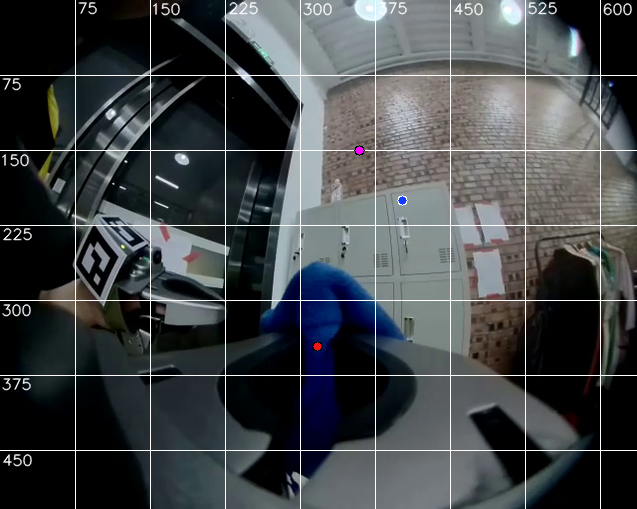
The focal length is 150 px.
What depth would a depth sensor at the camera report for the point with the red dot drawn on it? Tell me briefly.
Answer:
Depth: 0.086 meters.
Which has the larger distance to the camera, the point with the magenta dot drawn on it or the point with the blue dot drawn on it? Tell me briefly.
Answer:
That would be the point with the magenta dot drawn on it.
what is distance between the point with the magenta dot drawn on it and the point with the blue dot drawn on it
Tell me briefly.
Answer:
Close to 1.139 meters.
